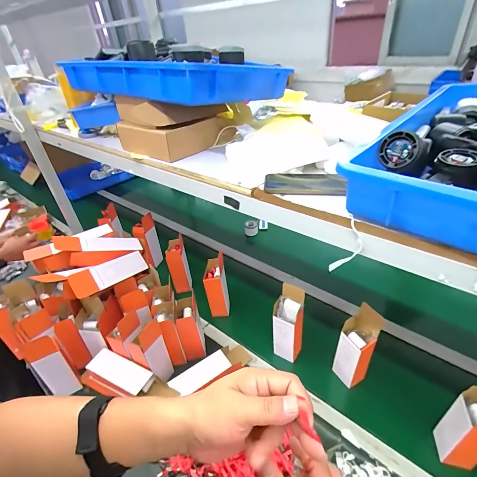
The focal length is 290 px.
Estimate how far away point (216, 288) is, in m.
0.946
